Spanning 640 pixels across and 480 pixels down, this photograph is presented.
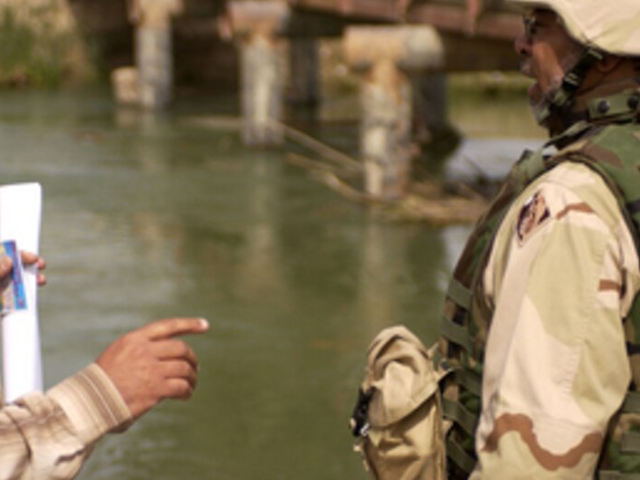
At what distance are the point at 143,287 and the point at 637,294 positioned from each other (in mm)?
6814

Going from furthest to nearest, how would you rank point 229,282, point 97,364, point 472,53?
1. point 472,53
2. point 229,282
3. point 97,364

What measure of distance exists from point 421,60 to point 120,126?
7.45m

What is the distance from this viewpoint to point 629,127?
215 cm

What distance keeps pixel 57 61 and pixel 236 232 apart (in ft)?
42.7

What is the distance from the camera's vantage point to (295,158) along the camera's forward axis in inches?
543

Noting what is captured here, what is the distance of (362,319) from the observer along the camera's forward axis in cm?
790

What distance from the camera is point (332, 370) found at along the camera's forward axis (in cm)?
685

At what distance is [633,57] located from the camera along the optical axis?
217 cm

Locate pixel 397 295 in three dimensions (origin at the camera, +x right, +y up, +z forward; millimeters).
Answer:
(520, -371, 8552)

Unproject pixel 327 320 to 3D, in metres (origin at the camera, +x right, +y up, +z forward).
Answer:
(0.04, -0.50, 7.84)

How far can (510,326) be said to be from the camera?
6.76 feet

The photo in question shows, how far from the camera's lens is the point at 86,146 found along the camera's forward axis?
599 inches

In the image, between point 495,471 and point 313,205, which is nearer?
point 495,471

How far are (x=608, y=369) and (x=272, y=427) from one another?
13.4ft

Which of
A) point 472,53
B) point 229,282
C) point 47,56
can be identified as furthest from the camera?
point 47,56

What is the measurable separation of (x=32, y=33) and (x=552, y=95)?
2088 cm

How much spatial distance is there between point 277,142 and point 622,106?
12867 millimetres

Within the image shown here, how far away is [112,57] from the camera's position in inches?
947

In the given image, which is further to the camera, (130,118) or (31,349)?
(130,118)

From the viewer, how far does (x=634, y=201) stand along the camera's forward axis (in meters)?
2.03

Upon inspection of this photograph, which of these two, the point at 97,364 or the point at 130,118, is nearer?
the point at 97,364

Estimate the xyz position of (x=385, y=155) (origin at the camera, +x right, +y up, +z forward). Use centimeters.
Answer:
(58, 75, 1128)
